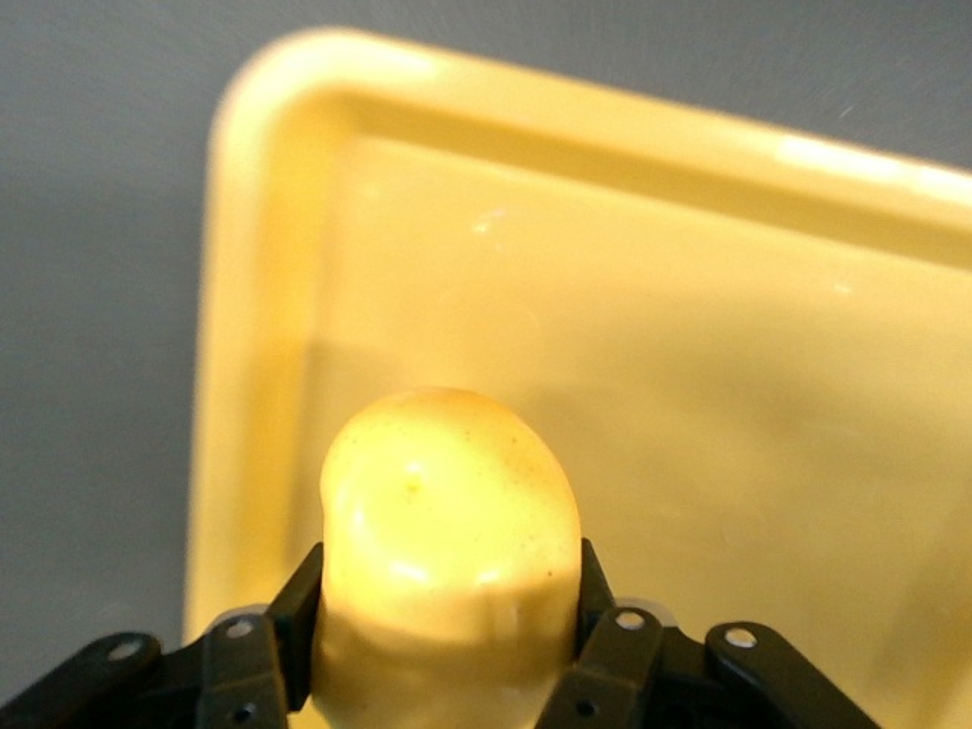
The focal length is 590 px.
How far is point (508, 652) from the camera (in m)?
0.116
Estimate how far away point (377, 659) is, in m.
0.116
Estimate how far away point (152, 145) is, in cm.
19.0
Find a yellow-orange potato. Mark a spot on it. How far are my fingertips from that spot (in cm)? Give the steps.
Where the fingertips would meet: at (453, 593), depth ≈ 16.4 cm
Yellow-orange potato: at (448, 532), depth ≈ 11.9 cm
Ahead = object depth - fingertip depth = 11.9 - 16.4 = -4.5 cm
Right of the fingertips ≈ 0.2 cm
Down from the fingertips ≈ -3.0 cm
Straight-line distance = sqrt(ahead^2 + right^2 + down^2) = sqrt((-4.5)^2 + 0.2^2 + (-3.0)^2) = 5.4 cm
